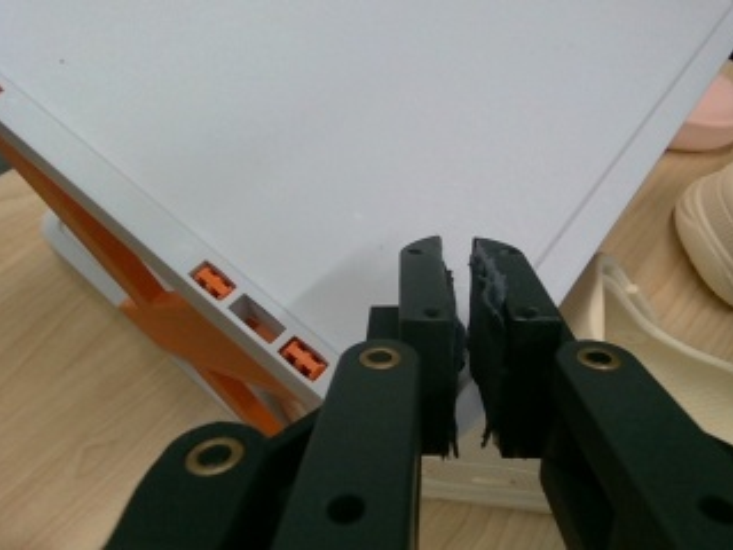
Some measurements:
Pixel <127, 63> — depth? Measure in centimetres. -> 13.0 centimetres
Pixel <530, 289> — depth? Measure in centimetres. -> 8.1 centimetres
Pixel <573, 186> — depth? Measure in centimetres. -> 12.2 centimetres
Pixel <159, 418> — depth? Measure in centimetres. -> 26.2 centimetres
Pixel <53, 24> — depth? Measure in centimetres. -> 13.8 centimetres
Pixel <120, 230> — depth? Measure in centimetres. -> 10.4 centimetres
